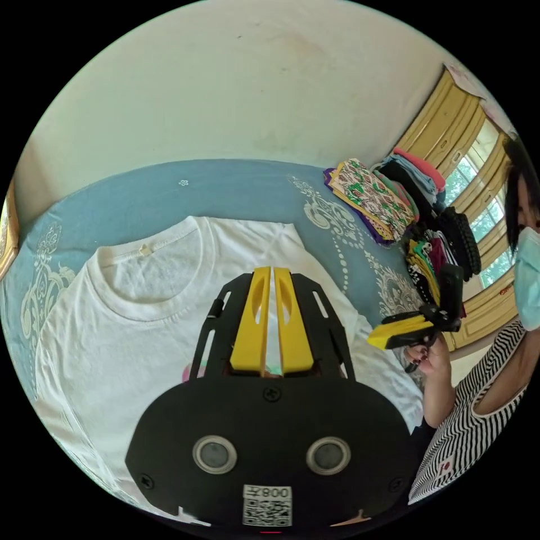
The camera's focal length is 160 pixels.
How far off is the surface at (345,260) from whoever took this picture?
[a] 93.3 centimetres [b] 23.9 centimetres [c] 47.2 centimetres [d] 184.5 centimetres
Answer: c
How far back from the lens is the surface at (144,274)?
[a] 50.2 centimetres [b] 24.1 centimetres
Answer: b
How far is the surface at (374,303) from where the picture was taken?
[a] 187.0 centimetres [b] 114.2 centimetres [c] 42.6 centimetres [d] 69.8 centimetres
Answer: c
